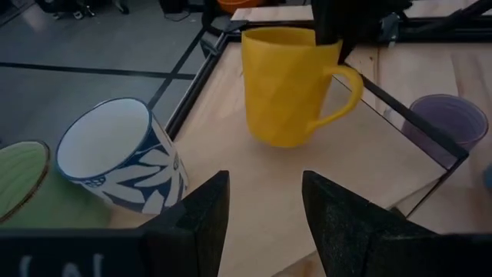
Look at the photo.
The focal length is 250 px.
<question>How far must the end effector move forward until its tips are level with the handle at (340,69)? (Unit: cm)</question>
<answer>10.9 centimetres ahead.</answer>
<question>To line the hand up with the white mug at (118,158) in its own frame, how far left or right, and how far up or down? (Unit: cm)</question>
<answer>To line the gripper up with the white mug at (118,158) in its own frame, it should move 10.7 centimetres left and 2.0 centimetres down.</answer>
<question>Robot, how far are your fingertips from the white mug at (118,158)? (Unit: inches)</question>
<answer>The fingertips are 5.2 inches from the white mug at (118,158).</answer>
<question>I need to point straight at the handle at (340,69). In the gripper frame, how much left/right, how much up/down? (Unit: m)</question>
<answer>In the gripper's frame, pointing the fingers straight at the handle at (340,69) calls for a shift of 0.064 metres right and 0.041 metres up.</answer>
